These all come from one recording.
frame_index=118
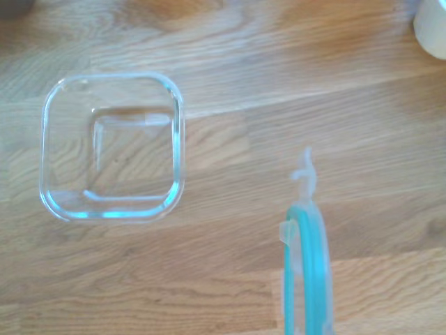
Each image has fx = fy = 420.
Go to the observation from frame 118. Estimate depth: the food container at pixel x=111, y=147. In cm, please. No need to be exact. 42 cm
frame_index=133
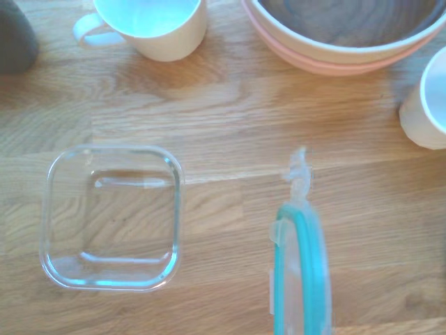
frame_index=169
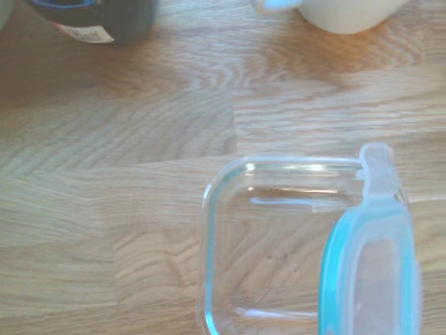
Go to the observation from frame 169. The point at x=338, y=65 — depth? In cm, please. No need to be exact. 32 cm
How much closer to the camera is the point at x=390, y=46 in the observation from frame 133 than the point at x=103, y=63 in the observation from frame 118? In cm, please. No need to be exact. 9 cm
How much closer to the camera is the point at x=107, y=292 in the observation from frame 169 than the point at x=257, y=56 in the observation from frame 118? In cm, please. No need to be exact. 10 cm
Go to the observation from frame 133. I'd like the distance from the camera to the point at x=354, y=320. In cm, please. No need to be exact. 40 cm
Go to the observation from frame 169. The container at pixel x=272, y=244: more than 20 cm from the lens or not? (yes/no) yes
